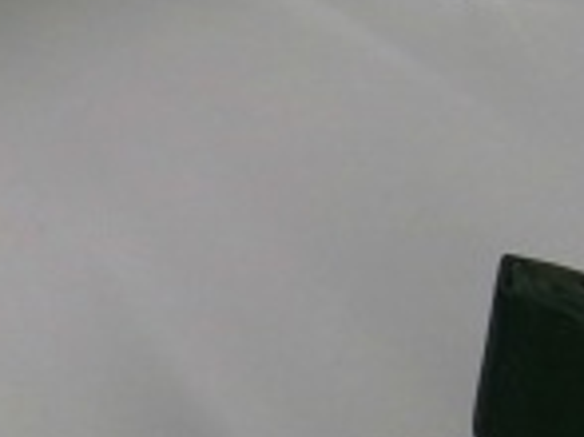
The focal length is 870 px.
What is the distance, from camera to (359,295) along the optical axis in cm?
20.9

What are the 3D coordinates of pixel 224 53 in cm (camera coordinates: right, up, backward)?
(-2.2, 5.2, -27.6)

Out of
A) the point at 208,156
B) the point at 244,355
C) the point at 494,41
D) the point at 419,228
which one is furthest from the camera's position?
the point at 494,41

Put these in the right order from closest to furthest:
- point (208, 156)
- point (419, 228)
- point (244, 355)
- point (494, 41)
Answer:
point (244, 355), point (419, 228), point (208, 156), point (494, 41)

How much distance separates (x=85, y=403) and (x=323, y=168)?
90mm

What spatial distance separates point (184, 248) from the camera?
222 millimetres

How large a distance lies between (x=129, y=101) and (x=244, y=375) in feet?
0.350

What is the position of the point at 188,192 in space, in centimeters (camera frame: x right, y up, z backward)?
(-2.9, 0.7, -23.6)

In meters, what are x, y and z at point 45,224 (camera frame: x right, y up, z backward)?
(-0.068, -0.002, -0.231)

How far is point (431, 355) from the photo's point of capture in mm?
198

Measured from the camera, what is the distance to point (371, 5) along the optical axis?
0.285 m

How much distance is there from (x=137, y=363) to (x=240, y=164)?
0.068m

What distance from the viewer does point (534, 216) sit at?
0.731 feet

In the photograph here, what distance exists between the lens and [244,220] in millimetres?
227

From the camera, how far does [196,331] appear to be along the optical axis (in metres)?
0.204

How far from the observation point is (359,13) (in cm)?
28.4

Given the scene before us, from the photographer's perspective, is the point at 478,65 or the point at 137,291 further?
the point at 478,65

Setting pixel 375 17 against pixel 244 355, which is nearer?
pixel 244 355

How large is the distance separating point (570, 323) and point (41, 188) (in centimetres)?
18.0

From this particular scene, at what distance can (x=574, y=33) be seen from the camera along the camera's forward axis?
0.269 metres

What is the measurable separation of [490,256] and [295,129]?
66mm

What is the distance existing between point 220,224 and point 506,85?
0.293 feet

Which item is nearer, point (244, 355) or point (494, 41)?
point (244, 355)
